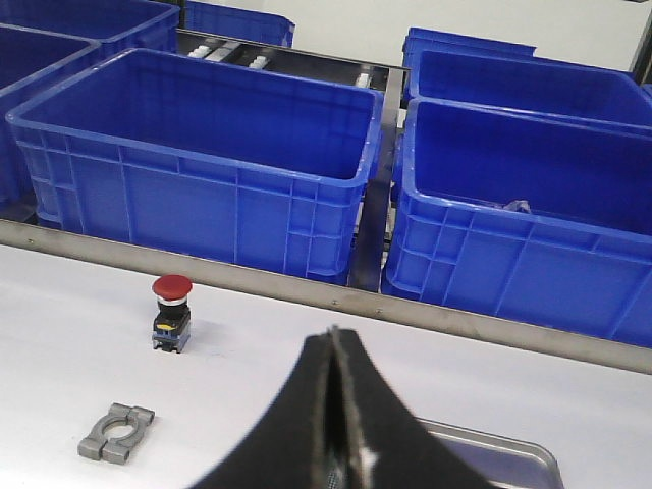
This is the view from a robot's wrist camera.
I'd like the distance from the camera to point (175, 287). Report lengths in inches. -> Approximately 19.9 in
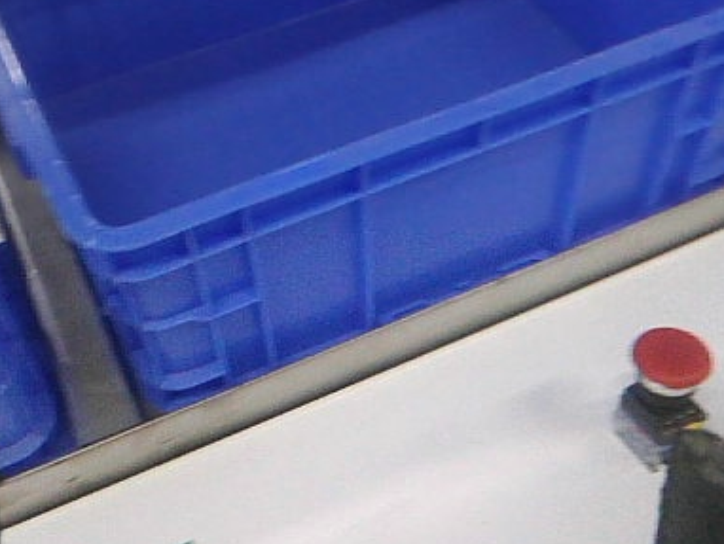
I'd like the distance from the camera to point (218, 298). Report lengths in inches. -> Approximately 18.8 in
